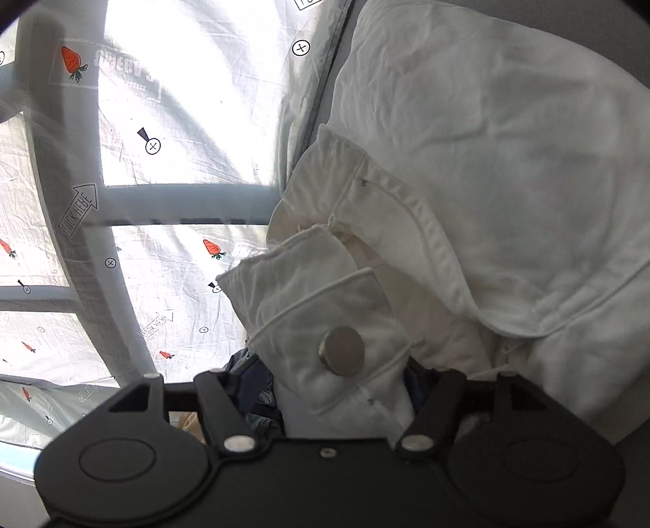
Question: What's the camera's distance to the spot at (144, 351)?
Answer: 79.4 centimeters

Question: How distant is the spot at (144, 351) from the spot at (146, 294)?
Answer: 27.8 centimeters

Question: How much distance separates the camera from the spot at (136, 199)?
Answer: 44.5 centimeters

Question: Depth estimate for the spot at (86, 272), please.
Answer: 50.9 centimeters

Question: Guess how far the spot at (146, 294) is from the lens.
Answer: 63.5 centimeters

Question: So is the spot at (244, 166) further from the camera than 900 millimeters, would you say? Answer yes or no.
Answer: no

